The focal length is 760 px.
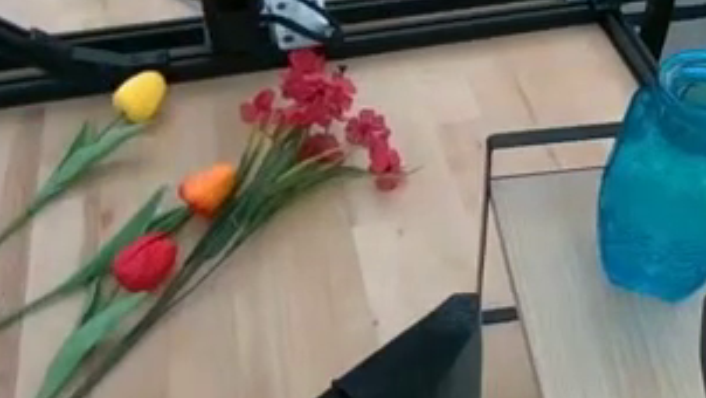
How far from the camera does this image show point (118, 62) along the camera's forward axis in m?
0.73

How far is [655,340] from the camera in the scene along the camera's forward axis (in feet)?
1.17

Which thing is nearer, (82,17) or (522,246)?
(522,246)

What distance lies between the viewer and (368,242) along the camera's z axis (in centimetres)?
60.4

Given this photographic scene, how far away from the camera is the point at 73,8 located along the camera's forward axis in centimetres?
82.9

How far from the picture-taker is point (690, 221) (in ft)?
1.03

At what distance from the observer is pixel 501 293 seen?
559 mm

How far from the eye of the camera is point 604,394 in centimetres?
34.3

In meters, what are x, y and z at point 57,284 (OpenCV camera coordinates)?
(-0.208, 0.062, 0.605)

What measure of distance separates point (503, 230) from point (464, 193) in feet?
0.71

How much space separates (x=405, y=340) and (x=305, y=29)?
26.77 inches

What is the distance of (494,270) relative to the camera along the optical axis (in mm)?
574

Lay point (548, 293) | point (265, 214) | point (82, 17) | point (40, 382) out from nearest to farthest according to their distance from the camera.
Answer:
point (548, 293) → point (40, 382) → point (265, 214) → point (82, 17)

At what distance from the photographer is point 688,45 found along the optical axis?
80.40 inches

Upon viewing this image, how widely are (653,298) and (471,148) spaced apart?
0.31 meters

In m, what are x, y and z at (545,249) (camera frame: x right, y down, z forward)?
(0.105, 0.028, 0.401)

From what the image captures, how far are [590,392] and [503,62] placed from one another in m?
0.46

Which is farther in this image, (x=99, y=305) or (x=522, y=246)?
(x=99, y=305)

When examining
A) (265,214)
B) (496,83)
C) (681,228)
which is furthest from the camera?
(496,83)

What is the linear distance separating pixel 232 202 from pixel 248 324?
107 mm

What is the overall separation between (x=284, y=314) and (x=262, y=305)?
18 mm

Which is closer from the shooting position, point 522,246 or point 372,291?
point 522,246

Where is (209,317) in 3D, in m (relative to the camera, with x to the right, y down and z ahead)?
(-0.098, 0.084, 0.573)
